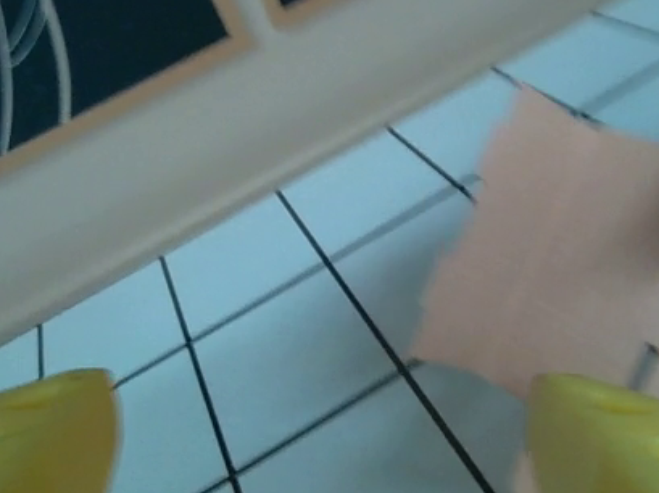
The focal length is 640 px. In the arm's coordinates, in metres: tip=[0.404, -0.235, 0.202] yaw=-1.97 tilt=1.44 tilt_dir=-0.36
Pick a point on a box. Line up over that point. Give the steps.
Box: at (590, 250)
Going straight down, the gripper lands: below the picture
Gap right in the picture ≈ 0.066 m
Gap up in the picture ≈ 0.103 m
Picture right, in the arm's axes = (cos(yaw), sin(yaw)) = (cos(-1.97), sin(-1.97)) = (-0.389, -0.921)
Picture up, in the arm's axes = (-sin(yaw), cos(yaw)) = (0.921, -0.389)
Move = gap right · picture right + gap up · picture up = 0.066 · (-0.389, -0.921) + 0.103 · (0.921, -0.389) = (0.069, -0.101) m
Target = tip + move = (0.404, -0.235) + (0.069, -0.101) = (0.473, -0.336) m
Length of the move = √(0.069² + (-0.101)²) = 0.122 m
Lined up before moving (within 0.02 m)? 0.122 ≥ 0.02, so no
